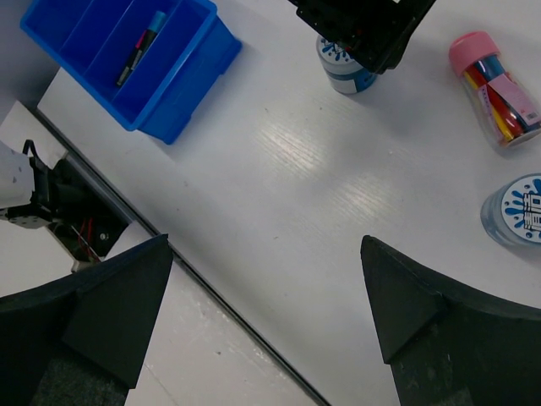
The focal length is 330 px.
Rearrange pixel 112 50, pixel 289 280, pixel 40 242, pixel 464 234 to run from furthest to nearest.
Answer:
pixel 40 242 → pixel 112 50 → pixel 289 280 → pixel 464 234

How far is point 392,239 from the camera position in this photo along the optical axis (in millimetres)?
384

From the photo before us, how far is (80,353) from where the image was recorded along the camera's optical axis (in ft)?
0.27

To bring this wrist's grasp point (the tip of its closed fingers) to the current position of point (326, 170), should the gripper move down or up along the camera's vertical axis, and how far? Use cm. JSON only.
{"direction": "up", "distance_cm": 5.7}

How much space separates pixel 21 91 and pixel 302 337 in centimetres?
70.3

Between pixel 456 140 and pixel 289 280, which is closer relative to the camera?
pixel 456 140

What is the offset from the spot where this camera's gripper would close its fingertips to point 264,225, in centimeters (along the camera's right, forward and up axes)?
(-1.2, 29.4, -1.4)

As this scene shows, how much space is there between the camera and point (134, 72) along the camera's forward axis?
1.574 ft

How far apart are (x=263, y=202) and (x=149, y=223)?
193 millimetres

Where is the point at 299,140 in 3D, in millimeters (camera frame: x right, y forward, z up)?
(29, 441, 79)

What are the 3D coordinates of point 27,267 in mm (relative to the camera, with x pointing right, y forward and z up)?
(-450, 590, -121)

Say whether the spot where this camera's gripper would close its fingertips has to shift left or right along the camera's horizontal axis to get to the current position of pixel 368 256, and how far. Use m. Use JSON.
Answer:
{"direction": "right", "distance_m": 0.043}

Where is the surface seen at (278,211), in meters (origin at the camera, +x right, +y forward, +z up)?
(0.001, 0.438, -0.014)

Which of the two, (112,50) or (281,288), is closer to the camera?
(281,288)

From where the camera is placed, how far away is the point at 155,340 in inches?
18.66

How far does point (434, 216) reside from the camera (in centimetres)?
37.2

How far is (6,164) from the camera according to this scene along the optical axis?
36.4cm

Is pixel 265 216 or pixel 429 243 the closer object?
pixel 429 243

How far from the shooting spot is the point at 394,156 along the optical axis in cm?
39.6

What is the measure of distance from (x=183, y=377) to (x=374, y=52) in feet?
1.50

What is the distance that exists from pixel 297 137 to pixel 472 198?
22.0cm

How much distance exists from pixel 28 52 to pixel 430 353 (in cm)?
80.4

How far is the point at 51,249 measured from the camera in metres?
0.58

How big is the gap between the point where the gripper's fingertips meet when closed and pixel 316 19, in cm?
22.4

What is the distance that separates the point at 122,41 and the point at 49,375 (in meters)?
0.57

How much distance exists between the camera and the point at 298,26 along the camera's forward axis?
1.526ft

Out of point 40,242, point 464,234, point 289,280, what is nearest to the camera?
point 464,234
